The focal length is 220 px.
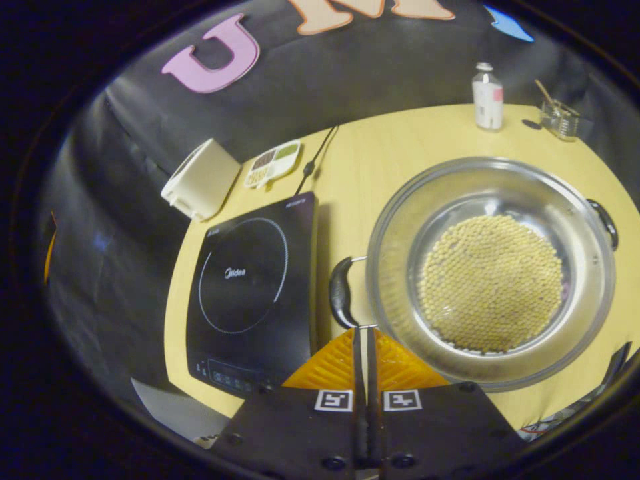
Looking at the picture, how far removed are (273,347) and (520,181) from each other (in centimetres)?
37.3

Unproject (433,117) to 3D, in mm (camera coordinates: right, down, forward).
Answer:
(261, -354, 392)

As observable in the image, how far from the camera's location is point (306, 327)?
0.714 ft

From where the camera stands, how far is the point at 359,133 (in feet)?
1.551

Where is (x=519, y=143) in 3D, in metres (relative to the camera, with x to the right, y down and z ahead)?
(0.380, -0.232, 0.242)

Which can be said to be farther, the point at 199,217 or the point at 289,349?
the point at 199,217

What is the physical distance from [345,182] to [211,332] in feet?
1.231

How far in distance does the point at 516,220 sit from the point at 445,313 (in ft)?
0.563

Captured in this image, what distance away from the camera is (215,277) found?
0.322 meters

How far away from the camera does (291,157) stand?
19.73 inches

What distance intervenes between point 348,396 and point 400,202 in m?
0.215

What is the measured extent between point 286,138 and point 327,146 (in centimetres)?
16.6

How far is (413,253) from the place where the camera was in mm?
236

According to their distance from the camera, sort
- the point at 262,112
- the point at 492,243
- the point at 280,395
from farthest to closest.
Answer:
the point at 262,112, the point at 492,243, the point at 280,395

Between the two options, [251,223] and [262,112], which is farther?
[262,112]

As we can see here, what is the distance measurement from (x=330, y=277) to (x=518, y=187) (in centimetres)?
28.7

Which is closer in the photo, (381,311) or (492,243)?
(381,311)

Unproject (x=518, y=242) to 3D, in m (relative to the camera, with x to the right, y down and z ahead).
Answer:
(0.247, 0.001, 0.183)

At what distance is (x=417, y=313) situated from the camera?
0.205 metres

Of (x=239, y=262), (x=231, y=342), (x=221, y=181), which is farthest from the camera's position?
(x=221, y=181)

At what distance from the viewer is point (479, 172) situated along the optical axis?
189 mm

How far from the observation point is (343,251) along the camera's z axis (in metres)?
0.314

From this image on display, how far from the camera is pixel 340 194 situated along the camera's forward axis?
379 mm
